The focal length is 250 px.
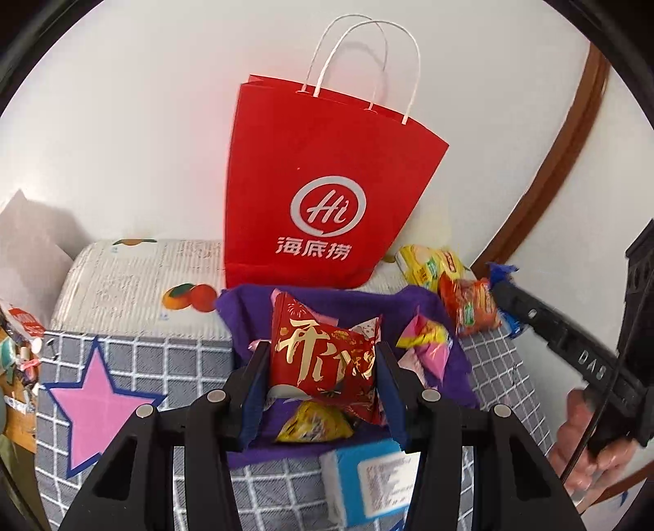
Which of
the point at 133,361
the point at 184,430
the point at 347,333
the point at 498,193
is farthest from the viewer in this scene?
the point at 498,193

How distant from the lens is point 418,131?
21.0 cm

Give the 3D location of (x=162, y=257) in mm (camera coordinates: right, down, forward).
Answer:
(-256, -41, 344)

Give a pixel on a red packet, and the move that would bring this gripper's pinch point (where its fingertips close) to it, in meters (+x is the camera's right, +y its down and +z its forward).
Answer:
[323, 360], offset (0.001, -0.003, -0.029)

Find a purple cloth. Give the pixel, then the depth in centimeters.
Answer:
(245, 311), 30.6 centimeters

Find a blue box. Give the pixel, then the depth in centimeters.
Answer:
[368,486], 17.6 centimeters

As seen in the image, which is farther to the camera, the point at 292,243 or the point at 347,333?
the point at 292,243

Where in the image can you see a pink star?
(98, 409)

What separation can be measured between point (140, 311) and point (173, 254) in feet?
0.39

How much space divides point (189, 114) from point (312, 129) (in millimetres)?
186

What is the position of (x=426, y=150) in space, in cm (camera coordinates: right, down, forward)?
(11.4, -14.4, 22.9)

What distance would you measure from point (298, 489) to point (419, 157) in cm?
38.4

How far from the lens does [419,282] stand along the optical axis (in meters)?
0.44

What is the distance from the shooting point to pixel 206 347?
0.28m

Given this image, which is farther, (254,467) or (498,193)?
(498,193)

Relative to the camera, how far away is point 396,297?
392 mm

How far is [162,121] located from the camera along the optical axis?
0.23m

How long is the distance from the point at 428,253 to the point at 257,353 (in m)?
0.44

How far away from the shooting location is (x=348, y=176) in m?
0.24

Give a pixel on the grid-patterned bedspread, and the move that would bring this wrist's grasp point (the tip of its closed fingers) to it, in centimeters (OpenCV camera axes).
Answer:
[164,360], offset (-18.8, 5.6, 11.6)

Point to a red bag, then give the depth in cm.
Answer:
(323, 184), 24.4 cm

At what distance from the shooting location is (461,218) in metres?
0.51

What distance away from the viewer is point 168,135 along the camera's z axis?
0.25 metres
